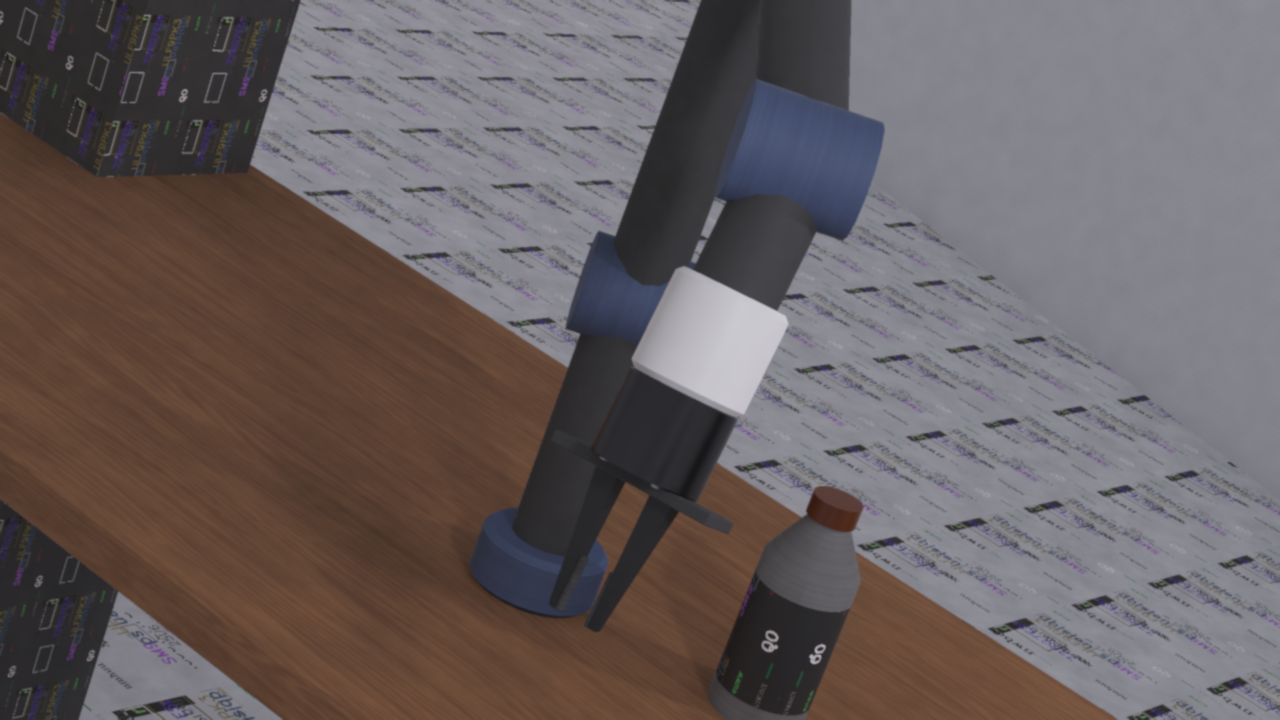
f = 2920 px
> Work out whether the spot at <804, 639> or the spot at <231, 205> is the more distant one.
spot at <231, 205>
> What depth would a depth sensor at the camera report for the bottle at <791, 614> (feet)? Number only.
5.4
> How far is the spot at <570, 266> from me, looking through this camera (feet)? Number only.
15.9
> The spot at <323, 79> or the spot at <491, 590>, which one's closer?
spot at <491, 590>
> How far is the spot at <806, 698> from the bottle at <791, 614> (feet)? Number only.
0.2
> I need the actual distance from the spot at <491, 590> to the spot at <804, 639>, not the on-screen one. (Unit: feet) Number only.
0.6
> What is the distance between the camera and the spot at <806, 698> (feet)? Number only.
5.5
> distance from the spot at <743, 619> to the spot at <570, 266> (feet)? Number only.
10.5
